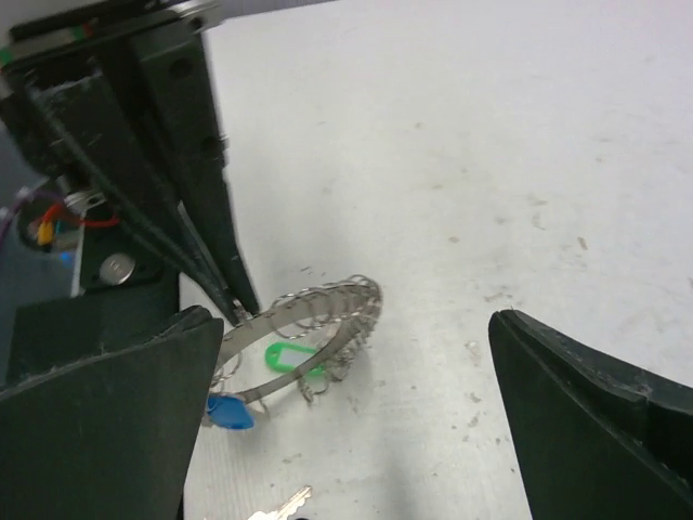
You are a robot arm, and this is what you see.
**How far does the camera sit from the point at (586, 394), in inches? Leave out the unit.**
3.5

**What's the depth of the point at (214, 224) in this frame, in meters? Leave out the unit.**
0.199

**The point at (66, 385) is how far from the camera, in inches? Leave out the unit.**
3.3

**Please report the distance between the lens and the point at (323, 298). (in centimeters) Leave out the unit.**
23.8

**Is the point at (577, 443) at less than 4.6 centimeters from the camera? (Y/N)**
N

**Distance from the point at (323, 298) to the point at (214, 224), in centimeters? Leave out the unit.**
6.8

